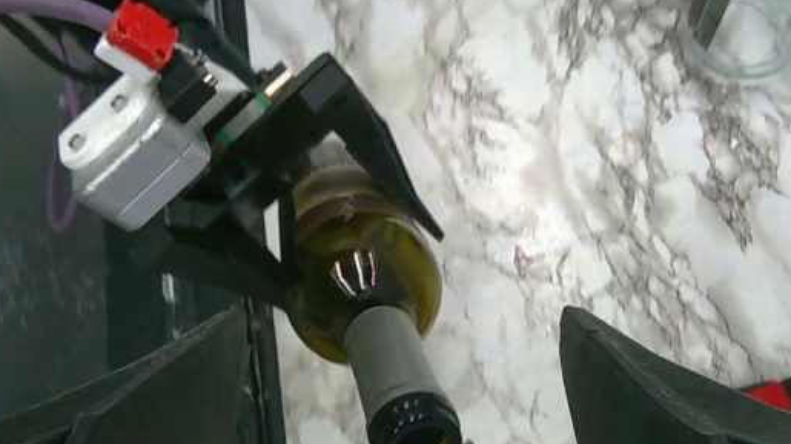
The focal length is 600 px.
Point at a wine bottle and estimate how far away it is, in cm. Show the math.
Pixel: (364, 300)
Endpoints: (292, 322), (440, 303)
Apparent size = √((440 - 292)² + (322 - 303)²) = 149 px
Actual size ≈ 6.7 cm
Distance from the camera = focal length · actual size / apparent size = 600 · 6.7 / 149 = 27.0 cm
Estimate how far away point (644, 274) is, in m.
0.466
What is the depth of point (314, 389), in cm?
47.8
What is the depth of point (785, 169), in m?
0.473
